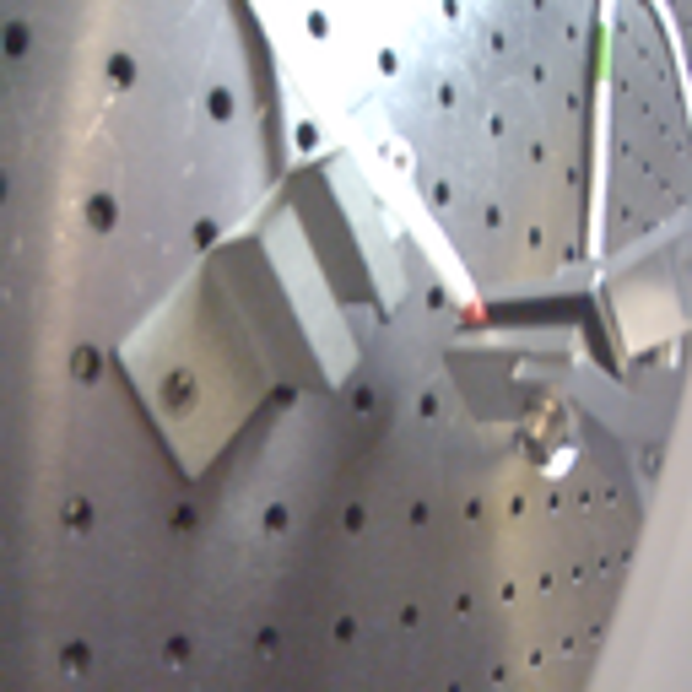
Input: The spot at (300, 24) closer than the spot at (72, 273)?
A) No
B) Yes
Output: A)
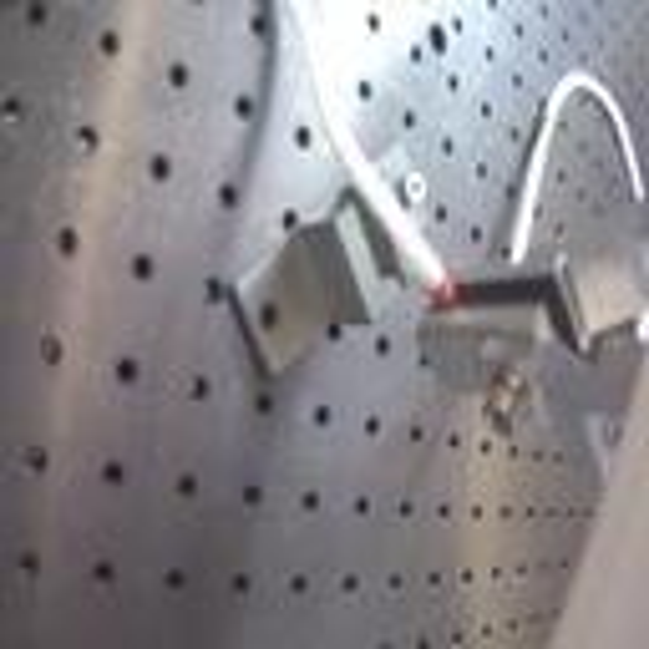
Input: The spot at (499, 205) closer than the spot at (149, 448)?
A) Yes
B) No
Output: B)
